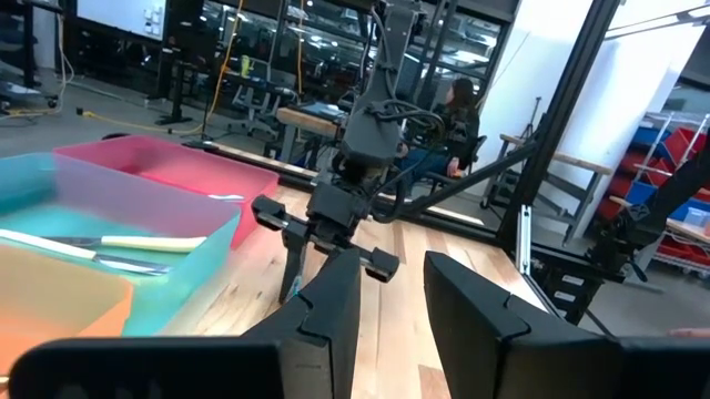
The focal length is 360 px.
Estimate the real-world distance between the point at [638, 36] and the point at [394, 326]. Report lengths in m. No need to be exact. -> roughly 4.2 metres
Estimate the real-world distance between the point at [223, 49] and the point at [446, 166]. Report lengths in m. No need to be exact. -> roughly 2.7 metres
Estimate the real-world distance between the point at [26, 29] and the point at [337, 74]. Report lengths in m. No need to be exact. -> roughly 3.0 metres
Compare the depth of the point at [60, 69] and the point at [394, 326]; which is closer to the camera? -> The point at [394, 326], it seems.
